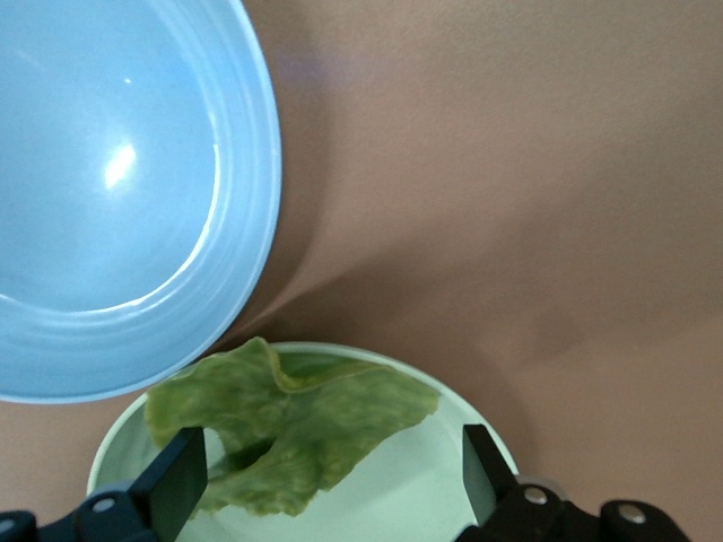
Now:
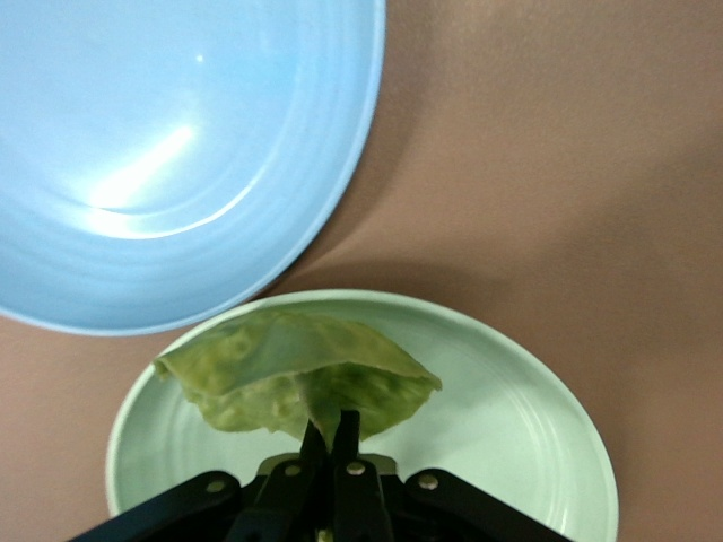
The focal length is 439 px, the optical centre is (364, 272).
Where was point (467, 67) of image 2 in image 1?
[358, 181]
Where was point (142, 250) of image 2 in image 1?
[81, 322]
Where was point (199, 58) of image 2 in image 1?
[128, 164]
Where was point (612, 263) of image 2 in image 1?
[481, 334]
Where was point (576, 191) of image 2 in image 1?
[450, 279]
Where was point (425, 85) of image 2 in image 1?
[324, 193]
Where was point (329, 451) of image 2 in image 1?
on the gripper
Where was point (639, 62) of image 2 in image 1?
[494, 184]
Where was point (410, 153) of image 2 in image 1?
[314, 246]
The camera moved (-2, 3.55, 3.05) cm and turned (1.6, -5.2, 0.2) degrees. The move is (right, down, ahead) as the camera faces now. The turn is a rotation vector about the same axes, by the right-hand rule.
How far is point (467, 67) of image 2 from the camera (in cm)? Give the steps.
Match in image 1: (358, 181)
Lens distortion: small
Corrected for the turn = (358, 181) rotated by (-1.6, 5.2, -0.2) degrees = (398, 193)
Disparity in y = 193 - 67 = 126 px
Pixels from centre = 193 - 272 = -79 px
Depth = (focal length · move down - pixels from centre · move ahead) / disparity = (439 · 3.55 - (-79) · 3.05) / 126 = (1558.45 - (-240.95)) / 126 = 1799.4 / 126 = 14.3 cm
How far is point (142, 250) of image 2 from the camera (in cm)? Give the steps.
Match in image 1: (81, 322)
Lens distortion: small
Corrected for the turn = (81, 322) rotated by (-1.6, 5.2, -0.2) degrees = (134, 332)
Disparity in y = 332 - 250 = 82 px
Pixels from centre = 332 - 272 = 60 px
Depth = (focal length · move down - pixels from centre · move ahead) / disparity = (439 · 3.55 - 60 · 3.05) / 82 = (1558.45 - 183) / 82 = 1375.45 / 82 = 16.8 cm
